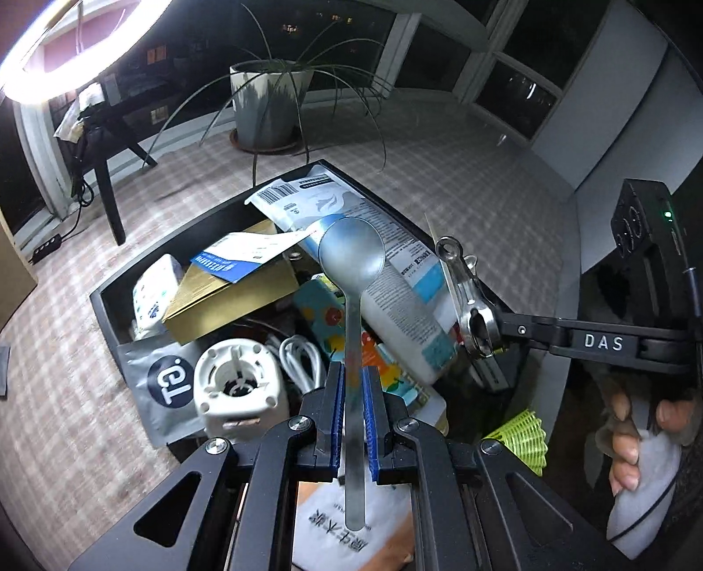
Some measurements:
Operator: how far is it the potted plant seen at <268, 106> to the checked rug seen at <462, 167>
(in meters)
Robot: 0.457
Operator: how far is it pixel <319, 405> to the yellow-green shuttlecock seen at <525, 435>
(in meters)
Robot: 0.184
Operator: how far is it the metal spoon seen at <352, 259> to pixel <186, 316>
(in meters)
Robot: 0.118
Operator: how far is it pixel <505, 213> to pixel <397, 126>
(in meters)
Robot: 0.348
